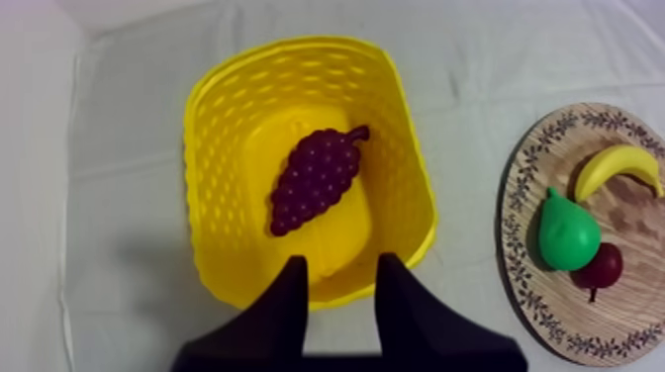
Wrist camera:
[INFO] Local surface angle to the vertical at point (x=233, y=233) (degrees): 12
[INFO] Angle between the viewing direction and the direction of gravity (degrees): 15
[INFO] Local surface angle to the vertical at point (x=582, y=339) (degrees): 81
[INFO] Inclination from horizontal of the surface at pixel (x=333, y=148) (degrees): 7
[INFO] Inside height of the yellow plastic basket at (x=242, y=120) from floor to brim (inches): 4.4
